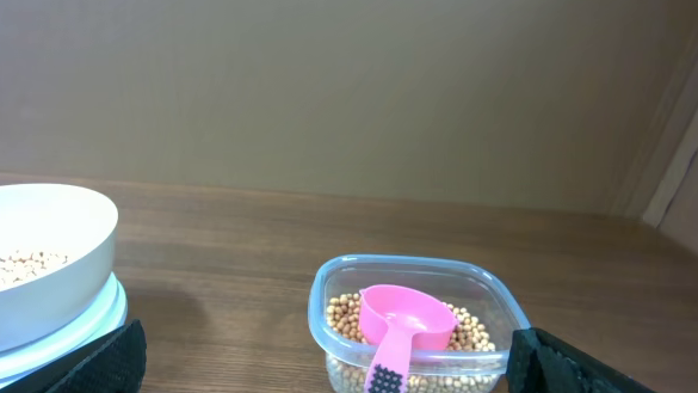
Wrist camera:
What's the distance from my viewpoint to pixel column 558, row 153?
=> Close to 0.635 metres.
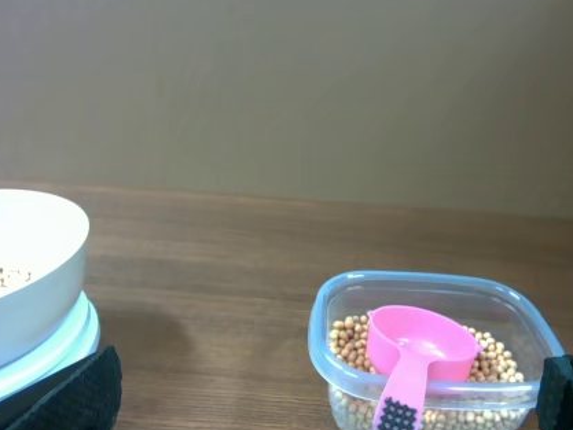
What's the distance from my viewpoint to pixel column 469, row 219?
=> Close to 0.599 metres.
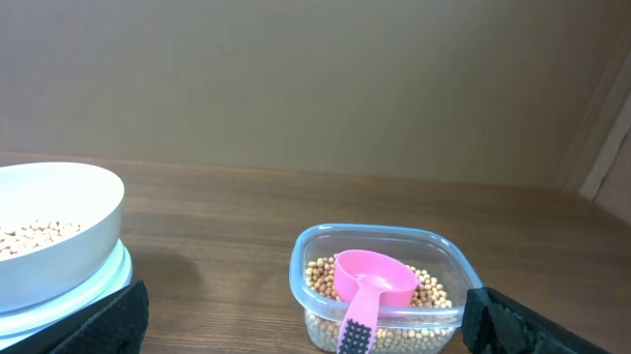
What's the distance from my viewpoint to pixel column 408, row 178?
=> Close to 0.651 metres.
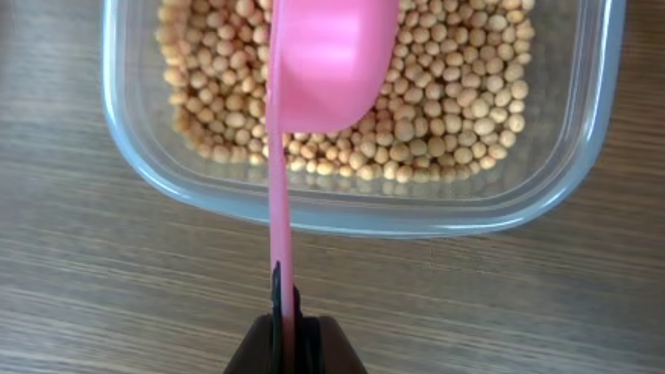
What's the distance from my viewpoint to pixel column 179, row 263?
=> Close to 0.237 metres.
